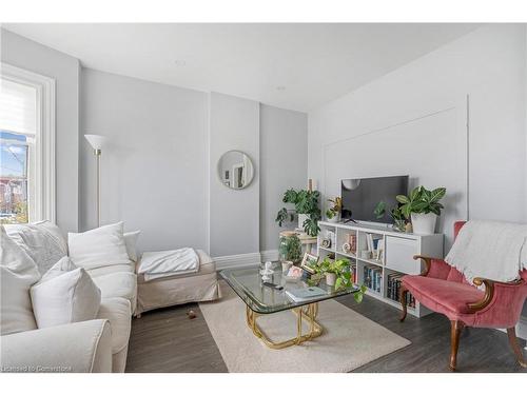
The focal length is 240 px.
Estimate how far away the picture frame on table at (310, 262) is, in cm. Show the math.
Endpoints: (312, 254), (306, 271)
Physical span ≈ 15.6 cm
Span in pixels = √((312 - 306)² + (271 - 254)²) = 18 px
Distance from the camera = focal length × physical span / span in pixels = 240 × 15.6 / 18 = 208.0 cm
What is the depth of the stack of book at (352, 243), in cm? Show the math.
Endpoints: (352, 233), (352, 254)
Physical span ≈ 25.1 cm
Span in pixels = 254 - 233 = 21 px
Distance from the camera = focal length × physical span / span in pixels = 240 × 25.1 / 21 = 286.9 cm
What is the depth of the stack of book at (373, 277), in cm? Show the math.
Endpoints: (373, 265), (373, 291)
Physical span ≈ 28.8 cm
Span in pixels = 291 - 265 = 26 px
Distance from the camera = focal length × physical span / span in pixels = 240 × 28.8 / 26 = 265.8 cm
